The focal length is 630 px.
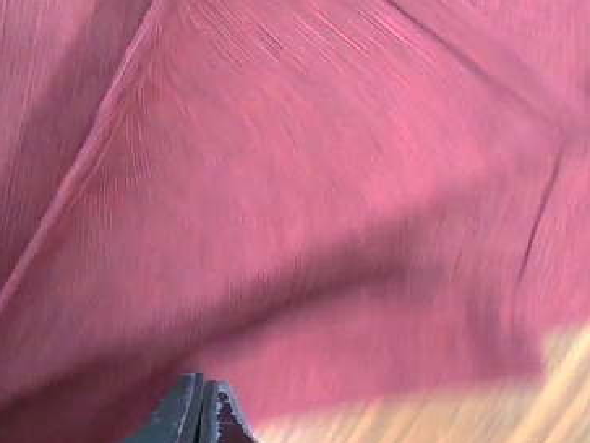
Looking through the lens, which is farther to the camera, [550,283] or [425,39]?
[550,283]

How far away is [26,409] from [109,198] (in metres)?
0.06

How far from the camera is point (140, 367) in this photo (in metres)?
0.17

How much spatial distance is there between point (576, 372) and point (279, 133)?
0.440 feet

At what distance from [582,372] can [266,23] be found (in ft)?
0.51

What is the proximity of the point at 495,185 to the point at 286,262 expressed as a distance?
0.07m

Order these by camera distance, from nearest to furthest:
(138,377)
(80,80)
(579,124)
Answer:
1. (80,80)
2. (138,377)
3. (579,124)

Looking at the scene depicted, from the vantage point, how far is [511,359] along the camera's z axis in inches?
8.09

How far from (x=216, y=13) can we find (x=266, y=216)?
5.0cm

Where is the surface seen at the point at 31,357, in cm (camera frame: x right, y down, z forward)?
(-6.7, 3.5, 15.4)

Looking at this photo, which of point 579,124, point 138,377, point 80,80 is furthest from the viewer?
point 579,124

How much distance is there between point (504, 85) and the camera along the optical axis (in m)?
0.18

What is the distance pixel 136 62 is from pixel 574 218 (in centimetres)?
13.5

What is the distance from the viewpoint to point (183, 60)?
0.15 m

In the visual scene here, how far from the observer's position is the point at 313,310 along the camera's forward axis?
0.584 ft

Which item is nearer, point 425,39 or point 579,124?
point 425,39

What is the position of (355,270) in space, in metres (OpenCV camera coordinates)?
(0.017, 0.014, 0.178)

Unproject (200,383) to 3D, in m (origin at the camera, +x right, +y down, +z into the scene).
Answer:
(-0.021, 0.036, 0.135)

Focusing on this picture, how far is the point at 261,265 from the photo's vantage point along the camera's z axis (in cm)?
16.6

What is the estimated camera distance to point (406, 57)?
168 mm

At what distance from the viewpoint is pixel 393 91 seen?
16.9cm

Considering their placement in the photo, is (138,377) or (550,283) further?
(550,283)

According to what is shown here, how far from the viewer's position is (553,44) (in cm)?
18.0
